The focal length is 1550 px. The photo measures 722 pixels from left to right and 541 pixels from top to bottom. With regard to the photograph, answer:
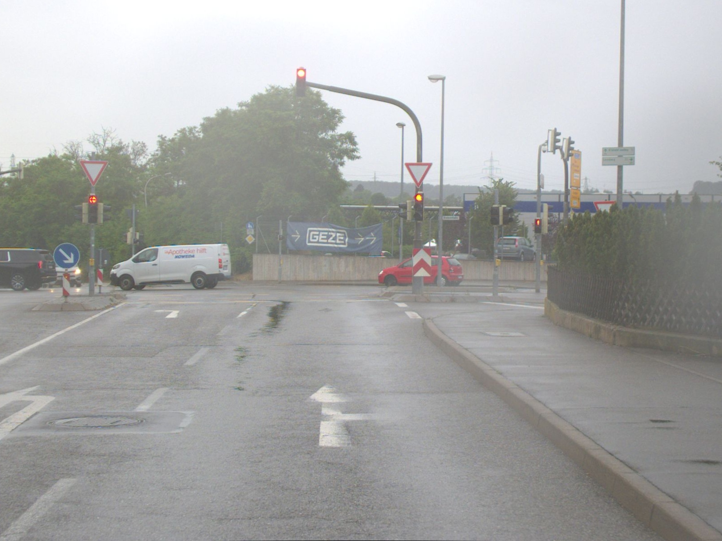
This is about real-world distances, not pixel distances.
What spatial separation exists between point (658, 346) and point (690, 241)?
136 centimetres

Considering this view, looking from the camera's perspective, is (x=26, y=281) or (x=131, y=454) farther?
(x=26, y=281)

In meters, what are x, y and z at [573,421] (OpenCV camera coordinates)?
(1.64, 1.15, 11.94)

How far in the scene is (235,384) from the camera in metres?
16.3

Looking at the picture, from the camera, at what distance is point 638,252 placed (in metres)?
20.4

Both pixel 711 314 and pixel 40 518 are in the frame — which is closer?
pixel 40 518

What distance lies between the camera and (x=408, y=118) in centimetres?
4167

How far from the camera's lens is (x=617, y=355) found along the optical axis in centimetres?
1856

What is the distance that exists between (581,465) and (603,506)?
52.9 inches

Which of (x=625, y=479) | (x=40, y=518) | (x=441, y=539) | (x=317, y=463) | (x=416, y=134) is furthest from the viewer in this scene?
(x=416, y=134)

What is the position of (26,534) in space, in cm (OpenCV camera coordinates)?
(-170, 133, 783)

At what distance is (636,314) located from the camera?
1936cm

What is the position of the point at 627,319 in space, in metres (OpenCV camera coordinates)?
(3.39, 0.62, 19.72)

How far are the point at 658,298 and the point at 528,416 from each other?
641 centimetres

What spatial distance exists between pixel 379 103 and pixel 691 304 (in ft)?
79.8

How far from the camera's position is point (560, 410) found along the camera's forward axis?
1262cm

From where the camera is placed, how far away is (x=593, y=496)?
928 cm

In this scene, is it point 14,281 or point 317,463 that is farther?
point 14,281

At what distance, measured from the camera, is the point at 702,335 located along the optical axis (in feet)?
60.9

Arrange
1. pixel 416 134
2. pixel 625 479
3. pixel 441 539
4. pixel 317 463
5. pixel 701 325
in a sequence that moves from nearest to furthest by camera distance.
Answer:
pixel 441 539
pixel 625 479
pixel 317 463
pixel 701 325
pixel 416 134

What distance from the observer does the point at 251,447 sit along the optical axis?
11.3m

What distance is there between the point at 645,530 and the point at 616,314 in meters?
12.5

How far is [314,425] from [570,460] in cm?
269
